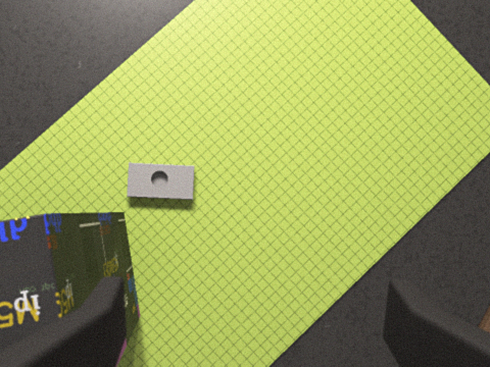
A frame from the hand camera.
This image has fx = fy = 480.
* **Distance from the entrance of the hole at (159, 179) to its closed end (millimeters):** 6
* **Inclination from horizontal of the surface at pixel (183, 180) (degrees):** 0
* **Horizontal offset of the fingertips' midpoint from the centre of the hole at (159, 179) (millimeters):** 73
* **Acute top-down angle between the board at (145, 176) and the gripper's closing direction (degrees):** 2
